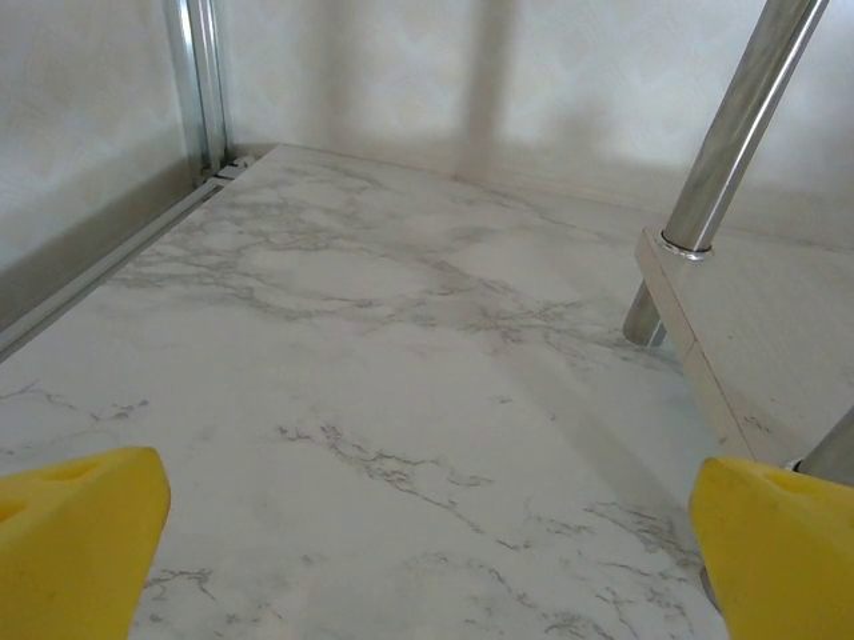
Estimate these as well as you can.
The Euclidean distance from the gripper fingertips to the silver shelf leg located at 787,23 is 25 centimeters.
